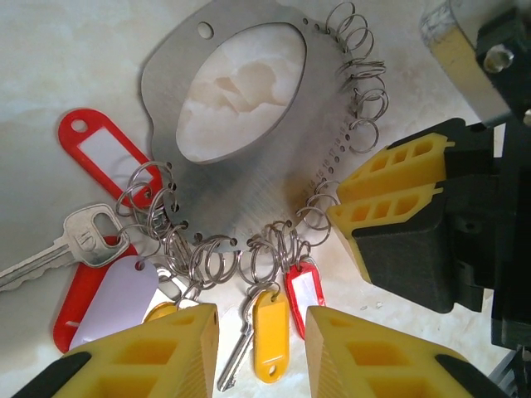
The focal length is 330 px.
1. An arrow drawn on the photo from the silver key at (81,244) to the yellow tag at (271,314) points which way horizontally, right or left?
Right.
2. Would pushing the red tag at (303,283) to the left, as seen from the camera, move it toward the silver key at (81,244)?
Yes.
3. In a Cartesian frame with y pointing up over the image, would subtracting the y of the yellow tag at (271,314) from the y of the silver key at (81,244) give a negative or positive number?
Positive.
